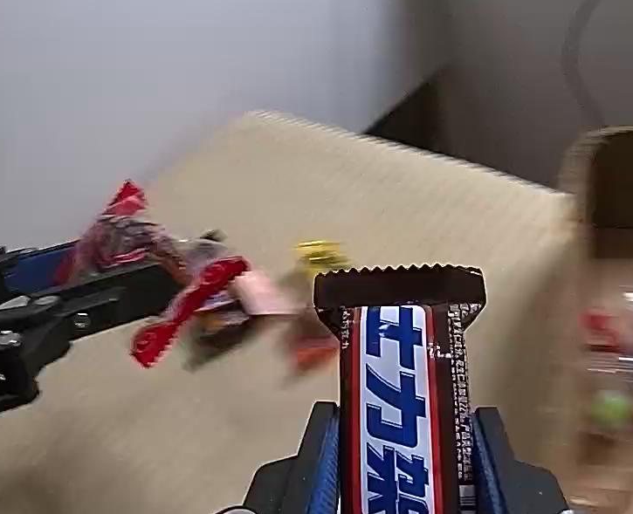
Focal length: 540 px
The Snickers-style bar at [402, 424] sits 10 cm from the camera.
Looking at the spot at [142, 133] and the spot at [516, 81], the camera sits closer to the spot at [142, 133].
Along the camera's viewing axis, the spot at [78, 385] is 34 cm out.
